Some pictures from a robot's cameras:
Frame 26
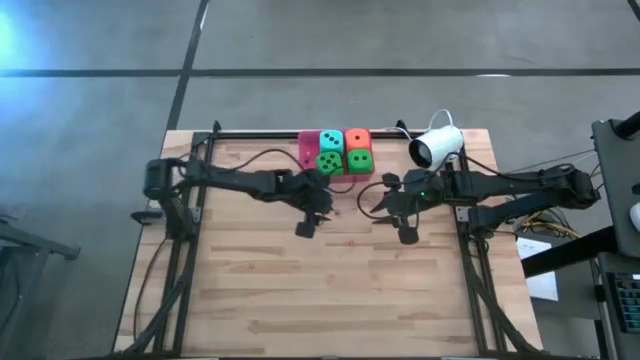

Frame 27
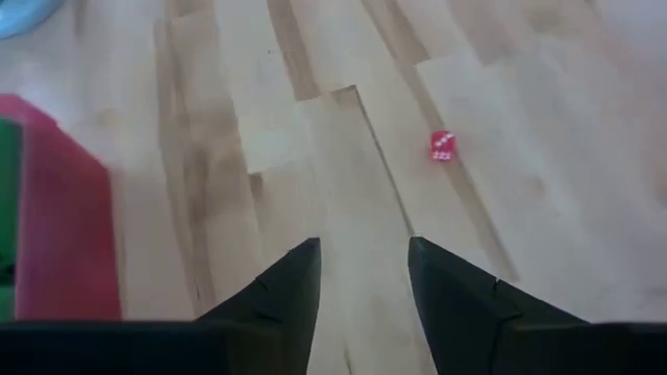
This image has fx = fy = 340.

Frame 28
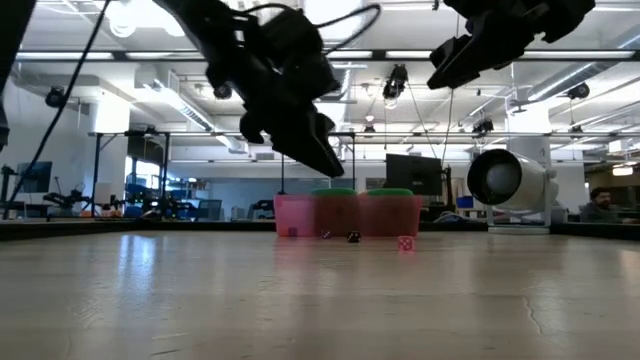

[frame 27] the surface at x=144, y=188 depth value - 22.9 centimetres
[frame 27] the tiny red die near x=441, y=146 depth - 19.8 centimetres
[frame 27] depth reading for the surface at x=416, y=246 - 10.1 centimetres
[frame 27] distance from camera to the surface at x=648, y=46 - 21.7 centimetres
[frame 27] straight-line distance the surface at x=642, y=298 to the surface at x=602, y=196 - 5.4 centimetres
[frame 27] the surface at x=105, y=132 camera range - 25.1 centimetres
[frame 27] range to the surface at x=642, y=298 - 16.5 centimetres
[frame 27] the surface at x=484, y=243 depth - 18.6 centimetres
